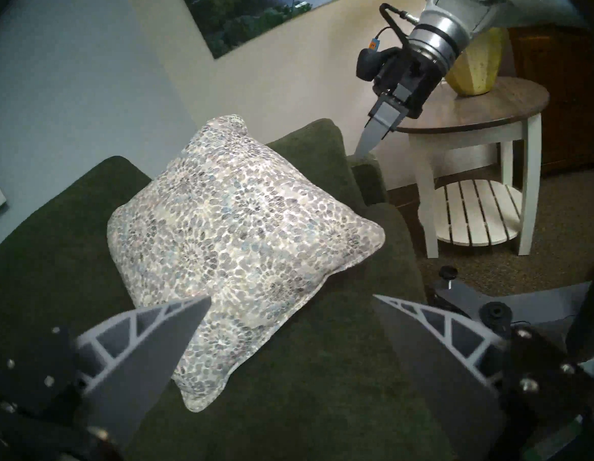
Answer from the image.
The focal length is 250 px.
Between the cream-and-grey pebble-print throw pillow at pixel 240,232 and the point at 92,305, which is nearer the lens? -> the cream-and-grey pebble-print throw pillow at pixel 240,232
What is the direct line distance between the point at 278,432 and the cream-and-grey pebble-print throw pillow at pixel 240,232? -> about 281 millimeters
what is the distance from camera to the point at 335,246 minus the distance to the point at 167,339 -> about 285 millimeters
Which is farther away in this picture, the point at 458,436 or the point at 160,103? -> the point at 160,103
